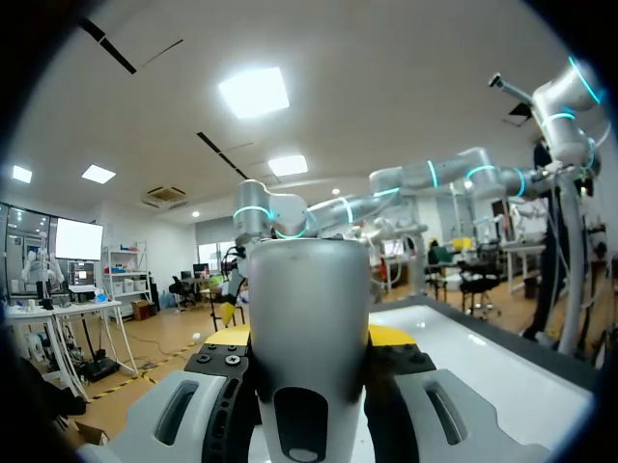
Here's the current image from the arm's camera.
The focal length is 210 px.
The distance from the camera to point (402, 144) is 114.3 inches.
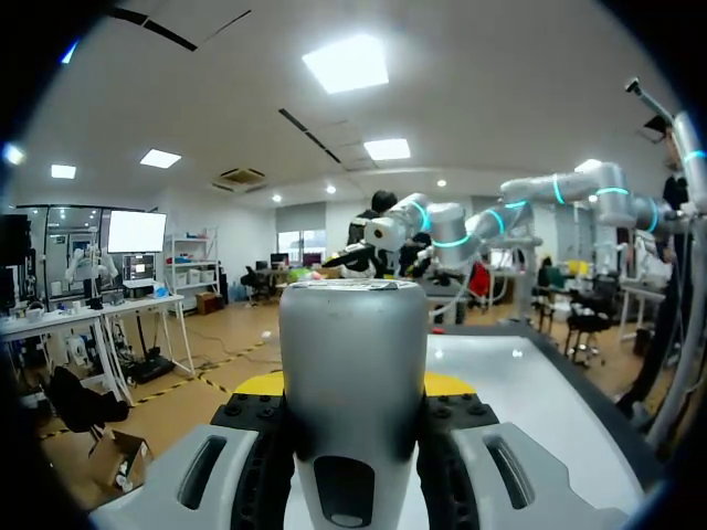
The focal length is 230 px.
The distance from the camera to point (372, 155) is 128.6 inches.
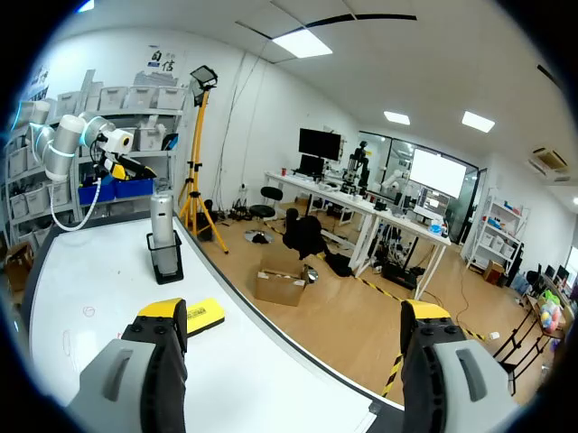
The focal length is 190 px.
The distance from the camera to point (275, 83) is 102.6 inches.
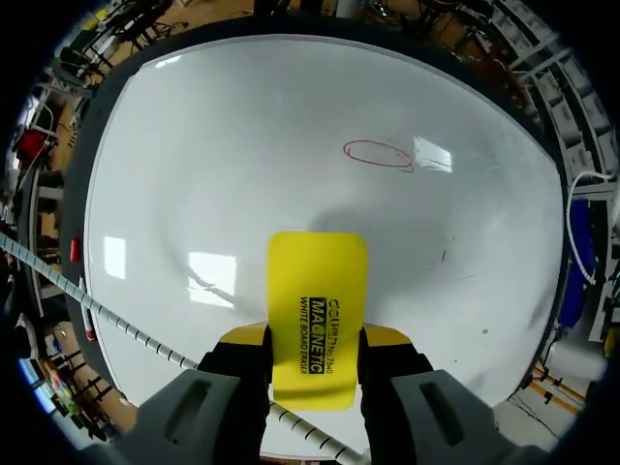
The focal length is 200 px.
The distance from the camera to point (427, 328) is 6.7 inches.
